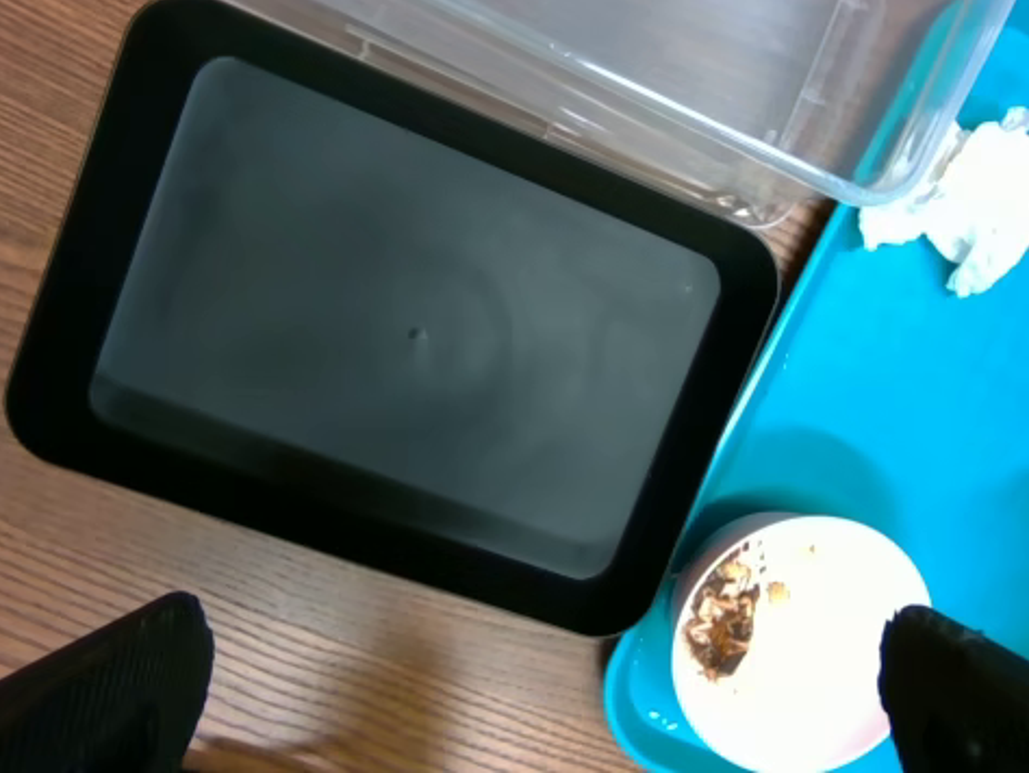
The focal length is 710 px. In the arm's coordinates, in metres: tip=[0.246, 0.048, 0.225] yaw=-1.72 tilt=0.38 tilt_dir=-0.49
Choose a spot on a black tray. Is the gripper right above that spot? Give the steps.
Black tray: pixel (396, 335)
Where the gripper would land: (480, 407)
Error right in the picture: about -0.037 m
Error up in the picture: about 0.033 m
Picture right, in the arm's axes = (cos(yaw), sin(yaw)) = (cos(-1.72), sin(-1.72)) = (-0.149, -0.989)
Picture up, in the arm's axes = (-sin(yaw), cos(yaw)) = (0.989, -0.149)
Move = error right * picture right + error up * picture up = -0.037 * (-0.149, -0.989) + 0.033 * (0.989, -0.149) = (0.038, 0.032) m
Target = tip + move = (0.246, 0.048) + (0.038, 0.032) = (0.284, 0.080) m
Length of the move = sqrt(0.038^2 + 0.032^2) = 0.050 m
Lined up (within 0.02 m)? 0.050 >= 0.02, so no
